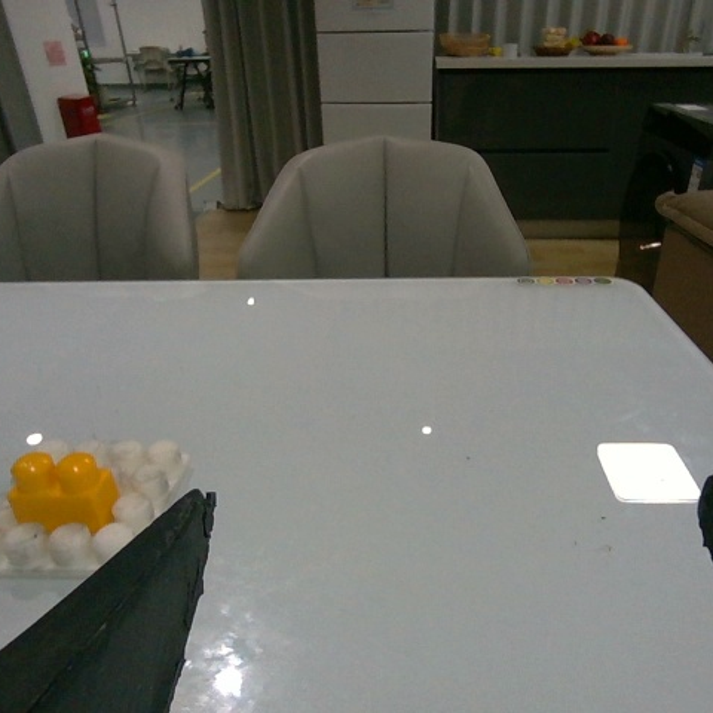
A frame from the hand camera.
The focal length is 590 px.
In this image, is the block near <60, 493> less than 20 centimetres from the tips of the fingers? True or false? False.
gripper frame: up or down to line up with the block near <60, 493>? Down.
